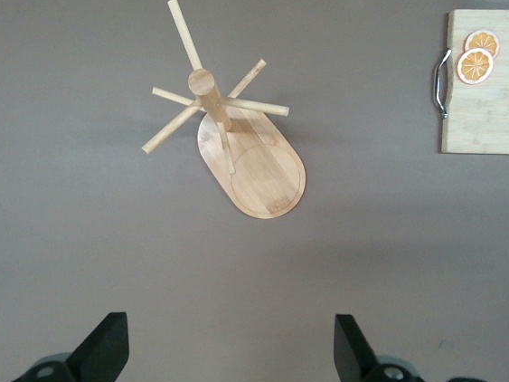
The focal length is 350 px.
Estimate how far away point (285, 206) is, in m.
0.61
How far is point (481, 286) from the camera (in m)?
0.64
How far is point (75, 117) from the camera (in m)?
0.61
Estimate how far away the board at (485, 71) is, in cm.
58.3
